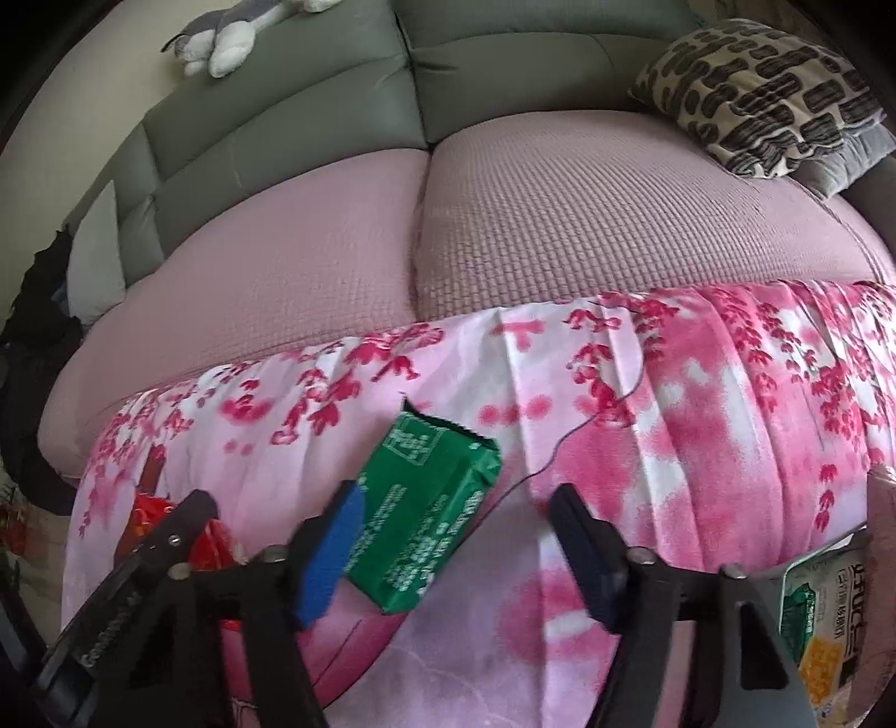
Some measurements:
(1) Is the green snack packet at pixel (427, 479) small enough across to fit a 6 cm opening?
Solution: Yes
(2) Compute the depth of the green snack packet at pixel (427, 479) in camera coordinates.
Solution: About 11.8 cm
